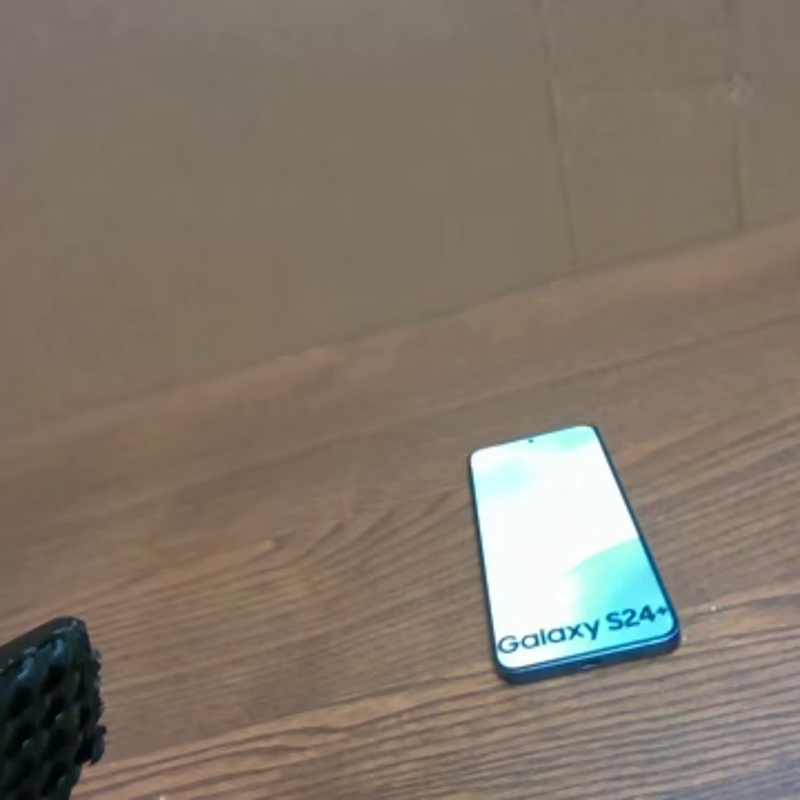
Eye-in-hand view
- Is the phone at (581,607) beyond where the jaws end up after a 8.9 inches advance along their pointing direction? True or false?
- False
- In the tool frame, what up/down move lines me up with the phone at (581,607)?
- 5.5 inches down
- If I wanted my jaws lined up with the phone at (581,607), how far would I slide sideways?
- 2.3 inches to the right
